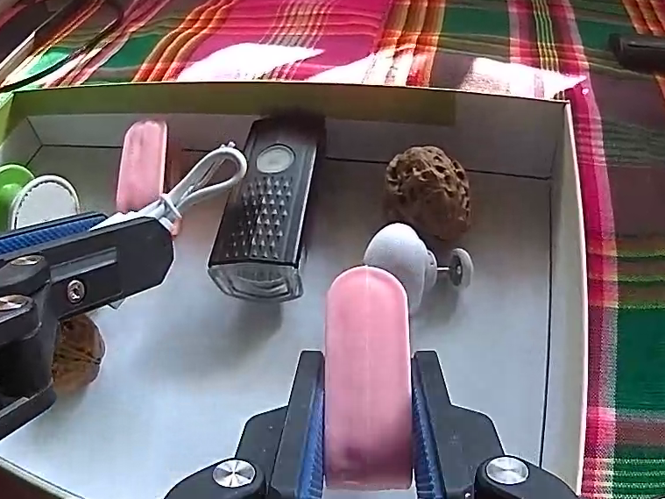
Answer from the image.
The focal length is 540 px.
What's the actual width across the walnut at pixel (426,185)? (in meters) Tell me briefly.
A gripper closing on the walnut at pixel (426,185) needs an opening of about 0.025 meters.
